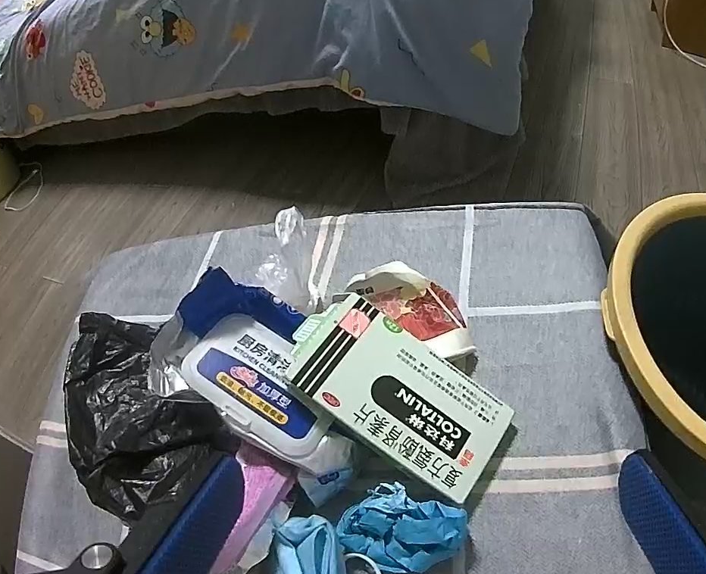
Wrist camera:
[INFO] point (x=252, y=223)/point (x=599, y=7) farther from lens: point (x=599, y=7)
[INFO] blue glove position in the image: (x=404, y=521)
[INFO] the wet-wipe pack seen at (x=263, y=388) distance from lens: 25.7 cm
[INFO] point (x=163, y=138) depth value: 115.9 cm
[INFO] can see the green medicine box: yes
